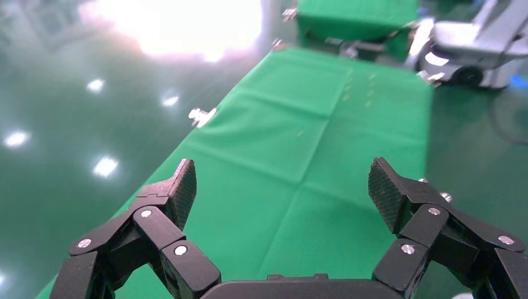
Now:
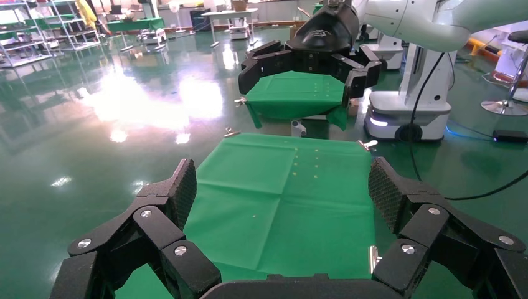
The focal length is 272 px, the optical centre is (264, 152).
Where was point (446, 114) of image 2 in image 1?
[521, 60]
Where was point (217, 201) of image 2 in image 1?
[263, 114]
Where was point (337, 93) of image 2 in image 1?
[402, 16]
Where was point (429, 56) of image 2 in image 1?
out of view
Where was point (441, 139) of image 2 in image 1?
[503, 89]
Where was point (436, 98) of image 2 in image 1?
[515, 38]
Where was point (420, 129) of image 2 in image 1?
[482, 74]
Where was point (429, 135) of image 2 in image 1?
[492, 82]
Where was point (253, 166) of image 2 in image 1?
[301, 83]
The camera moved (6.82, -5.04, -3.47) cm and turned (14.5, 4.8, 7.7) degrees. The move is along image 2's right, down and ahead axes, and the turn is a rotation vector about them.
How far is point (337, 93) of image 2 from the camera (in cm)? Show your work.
In image 1: (402, 16)
Lens distortion: small
Corrected for the turn = (402, 16) rotated by (-14.5, -4.8, -7.7) degrees = (351, 83)
Parallax in x = 351 - 337 = 14 px
Pixels from centre = 351 - 264 = 87 px
Depth = (focal length × move right - pixels from centre × move ahead) / parallax = (272 × 6.82 - 87 × (-3.47)) / 14 = (1855.04 - (-301.89)) / 14 = 2156.93 / 14 = 154.1 cm
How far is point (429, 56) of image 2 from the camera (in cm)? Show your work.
In image 1: out of view, so can't triangulate
Depth ≈ 188.4 cm
